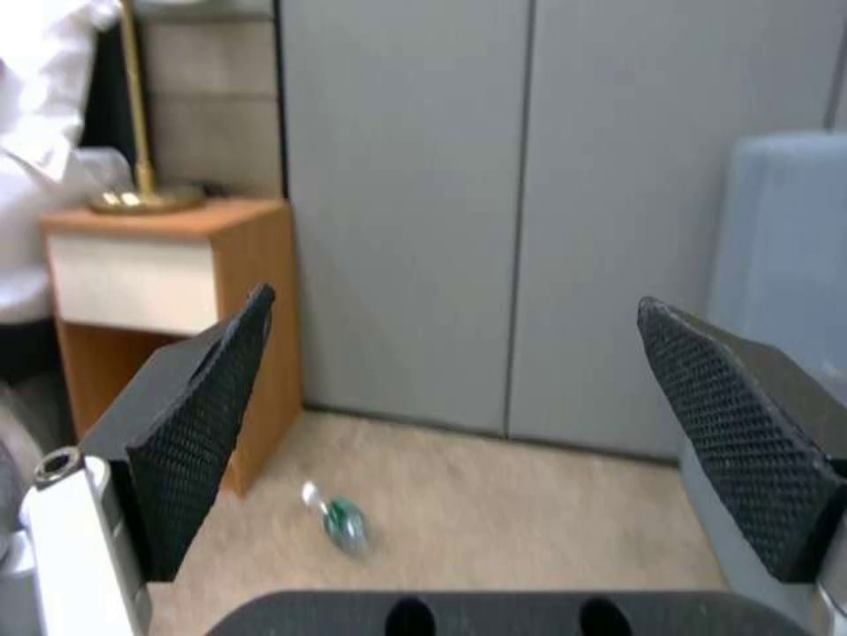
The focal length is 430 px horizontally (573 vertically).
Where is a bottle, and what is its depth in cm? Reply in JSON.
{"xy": [341, 521], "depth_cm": 74.3}
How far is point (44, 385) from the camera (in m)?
0.921
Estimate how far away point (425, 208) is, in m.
0.961
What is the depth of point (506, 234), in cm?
93.7
